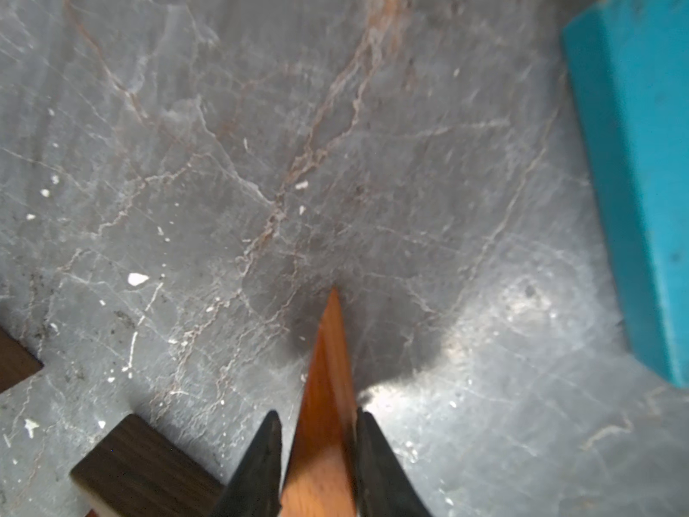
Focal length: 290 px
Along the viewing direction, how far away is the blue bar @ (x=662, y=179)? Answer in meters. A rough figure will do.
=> The camera is 0.07 meters from the blue bar @ (x=662, y=179).
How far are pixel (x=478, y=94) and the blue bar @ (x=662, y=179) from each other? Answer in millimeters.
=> Straight line: 45 millimeters.
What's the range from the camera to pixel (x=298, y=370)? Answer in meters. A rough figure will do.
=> Roughly 0.11 meters.
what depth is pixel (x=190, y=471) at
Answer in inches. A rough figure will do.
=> Around 5 inches.
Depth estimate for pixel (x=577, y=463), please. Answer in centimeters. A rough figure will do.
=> 11 centimeters.
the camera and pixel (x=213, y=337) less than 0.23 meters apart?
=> Yes
